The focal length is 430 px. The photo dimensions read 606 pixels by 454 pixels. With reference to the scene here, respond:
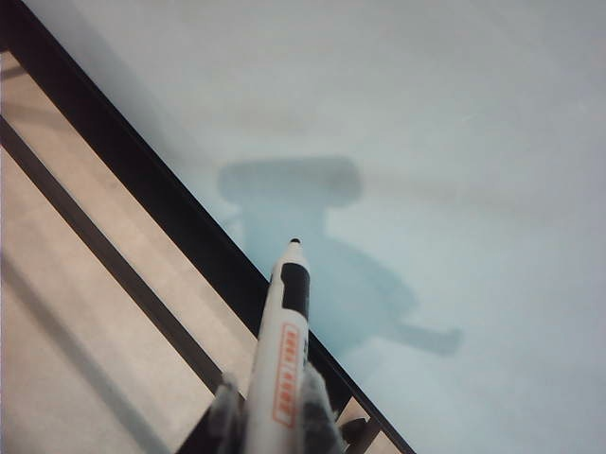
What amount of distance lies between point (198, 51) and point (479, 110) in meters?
0.168

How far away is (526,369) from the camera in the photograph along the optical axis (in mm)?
209

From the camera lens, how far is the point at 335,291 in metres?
0.287

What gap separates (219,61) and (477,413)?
0.252 meters

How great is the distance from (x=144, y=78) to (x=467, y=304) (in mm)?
261

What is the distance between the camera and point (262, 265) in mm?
336

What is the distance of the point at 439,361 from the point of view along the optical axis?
0.251 metres

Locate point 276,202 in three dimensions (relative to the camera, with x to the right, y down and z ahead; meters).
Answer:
(-0.020, -0.015, 0.278)

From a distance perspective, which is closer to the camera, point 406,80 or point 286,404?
point 286,404

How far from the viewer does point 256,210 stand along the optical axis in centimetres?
30.0

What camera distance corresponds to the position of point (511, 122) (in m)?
0.153

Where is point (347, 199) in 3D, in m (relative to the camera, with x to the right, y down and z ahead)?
(0.021, -0.014, 0.231)

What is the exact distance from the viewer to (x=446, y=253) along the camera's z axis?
204 mm

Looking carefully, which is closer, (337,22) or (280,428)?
(280,428)

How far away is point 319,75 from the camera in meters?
0.199

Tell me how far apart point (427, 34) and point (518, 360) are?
156 millimetres

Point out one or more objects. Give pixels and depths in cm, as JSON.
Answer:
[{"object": "pen", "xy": [281, 359], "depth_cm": 10.3}]

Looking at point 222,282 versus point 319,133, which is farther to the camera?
point 222,282
